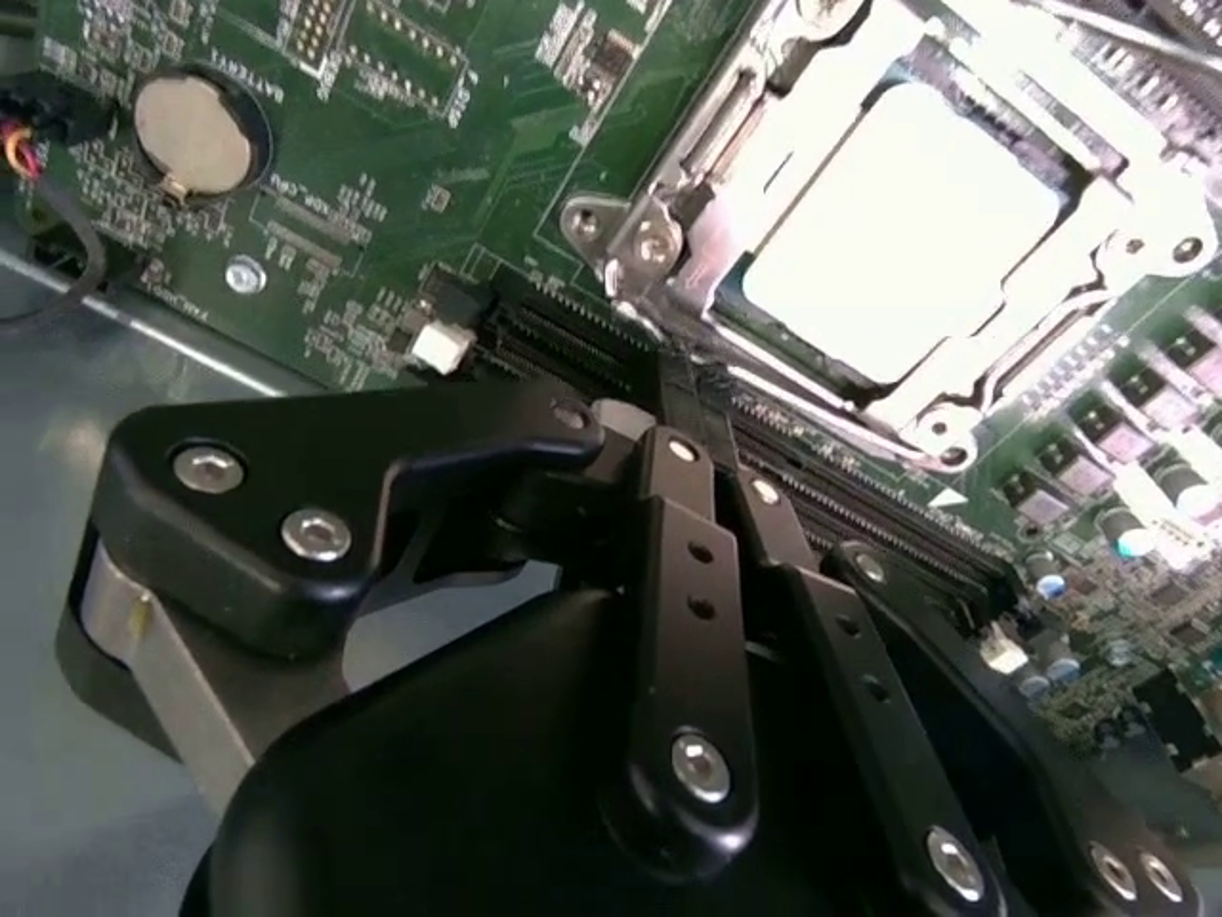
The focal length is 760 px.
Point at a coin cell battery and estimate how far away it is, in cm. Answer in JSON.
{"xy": [189, 130], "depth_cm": 13.0}
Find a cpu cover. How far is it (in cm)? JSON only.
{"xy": [1072, 258], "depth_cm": 13.2}
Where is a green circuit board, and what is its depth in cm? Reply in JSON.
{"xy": [382, 211], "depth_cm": 14.2}
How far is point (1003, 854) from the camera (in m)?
0.083
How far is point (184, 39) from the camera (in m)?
0.127
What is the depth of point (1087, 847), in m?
0.077
